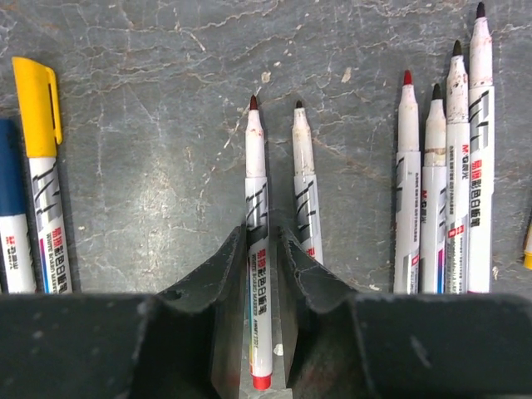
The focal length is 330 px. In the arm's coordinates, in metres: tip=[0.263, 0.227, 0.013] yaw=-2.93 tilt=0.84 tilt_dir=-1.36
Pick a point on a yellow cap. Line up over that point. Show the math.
Yellow cap: at (36, 81)
Where the gripper would land: (261, 237)
Offset right in the picture ≈ -0.096 m
Offset up in the picture ≈ 0.068 m
Picture right, in the arm's axes = (cos(yaw), sin(yaw)) = (cos(-2.93), sin(-2.93)) = (-0.978, -0.210)
Picture up, in the arm's axes = (-sin(yaw), cos(yaw)) = (0.210, -0.978)
Move = offset right × picture right + offset up × picture up = -0.096 × (-0.978, -0.210) + 0.068 × (0.210, -0.978) = (0.108, -0.046) m
Goal = tip + move = (0.263, 0.227) + (0.108, -0.046) = (0.371, 0.181) m
Distance to move = √(0.108² + (-0.046)²) = 0.117 m
Lined up to begin with (within 0.02 m)? 0.117 ≥ 0.02, so no
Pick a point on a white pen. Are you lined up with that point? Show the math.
White pen: at (409, 157)
Where the gripper would land: (261, 237)
Offset right in the picture ≈ 0.065 m
Offset up in the picture ≈ 0.035 m
Picture right, in the arm's axes = (cos(yaw), sin(yaw)) = (cos(-2.93), sin(-2.93)) = (-0.978, -0.210)
Picture up, in the arm's axes = (-sin(yaw), cos(yaw)) = (0.210, -0.978)
Move = offset right × picture right + offset up × picture up = 0.065 × (-0.978, -0.210) + 0.035 × (0.210, -0.978) = (-0.056, -0.048) m
Goal = tip + move = (0.263, 0.227) + (-0.056, -0.048) = (0.207, 0.179) m
Distance to move = √((-0.056)² + (-0.048)²) = 0.074 m
Lined up (within 0.02 m)? 0.074 ≥ 0.02, so no
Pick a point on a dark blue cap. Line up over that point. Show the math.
Dark blue cap: at (12, 191)
Where the gripper would land: (261, 237)
Offset right in the picture ≈ -0.110 m
Offset up in the picture ≈ 0.022 m
Picture right, in the arm's axes = (cos(yaw), sin(yaw)) = (cos(-2.93), sin(-2.93)) = (-0.978, -0.210)
Picture up, in the arm's axes = (-sin(yaw), cos(yaw)) = (0.210, -0.978)
Move = offset right × picture right + offset up × picture up = -0.110 × (-0.978, -0.210) + 0.022 × (0.210, -0.978) = (0.112, 0.002) m
Goal = tip + move = (0.263, 0.227) + (0.112, 0.002) = (0.375, 0.229) m
Distance to move = √(0.112² + 0.002²) = 0.112 m
Lined up to begin with (within 0.02 m)? 0.112 ≥ 0.02, so no
